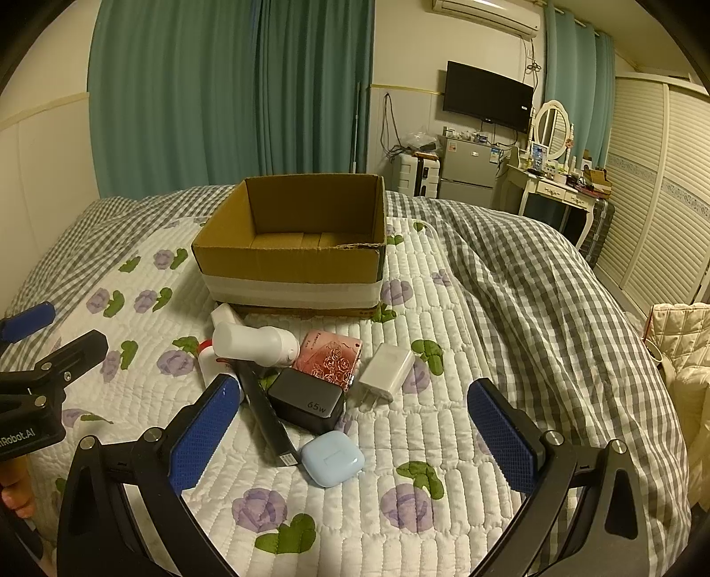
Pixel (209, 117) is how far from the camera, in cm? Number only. 121.7
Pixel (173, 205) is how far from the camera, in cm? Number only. 53.6
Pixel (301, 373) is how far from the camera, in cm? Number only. 25.9
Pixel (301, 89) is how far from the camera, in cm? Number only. 170.7
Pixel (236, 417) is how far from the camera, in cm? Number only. 22.9
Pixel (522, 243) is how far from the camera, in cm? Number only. 34.5
